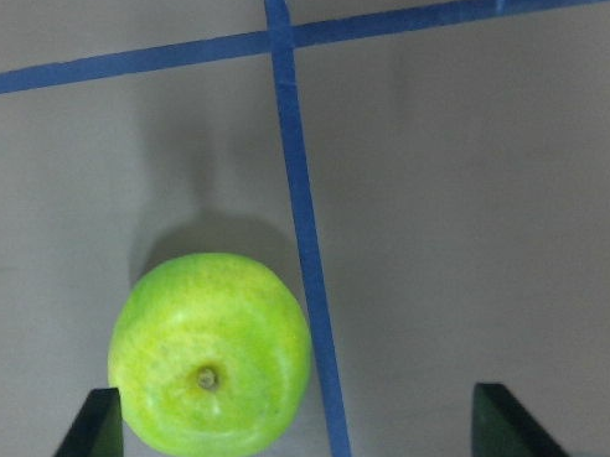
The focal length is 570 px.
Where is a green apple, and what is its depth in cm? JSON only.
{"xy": [211, 353], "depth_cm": 21.1}
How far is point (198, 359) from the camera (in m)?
0.211
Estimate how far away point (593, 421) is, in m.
0.288
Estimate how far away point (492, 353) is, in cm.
28.1
